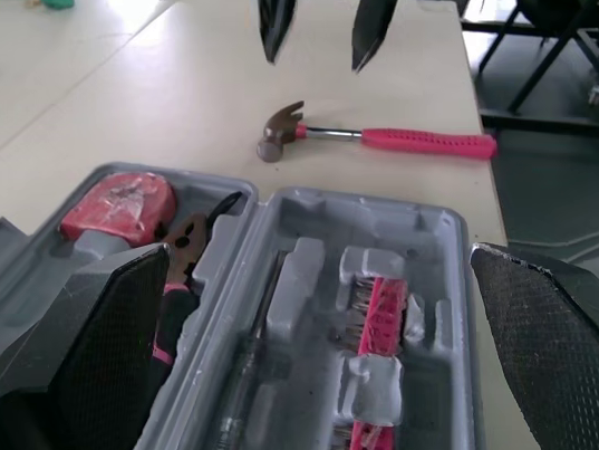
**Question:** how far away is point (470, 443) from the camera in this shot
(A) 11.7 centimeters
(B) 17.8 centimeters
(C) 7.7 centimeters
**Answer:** B

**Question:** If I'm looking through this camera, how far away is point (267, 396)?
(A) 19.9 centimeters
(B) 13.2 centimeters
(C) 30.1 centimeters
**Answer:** A

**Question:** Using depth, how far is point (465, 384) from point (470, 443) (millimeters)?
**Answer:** 26 millimeters

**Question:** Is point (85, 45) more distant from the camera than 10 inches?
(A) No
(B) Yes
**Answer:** B

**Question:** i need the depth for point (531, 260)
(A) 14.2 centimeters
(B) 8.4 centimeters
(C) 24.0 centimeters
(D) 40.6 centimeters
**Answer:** B

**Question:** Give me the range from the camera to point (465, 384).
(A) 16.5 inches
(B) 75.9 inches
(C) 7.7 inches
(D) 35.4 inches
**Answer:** C

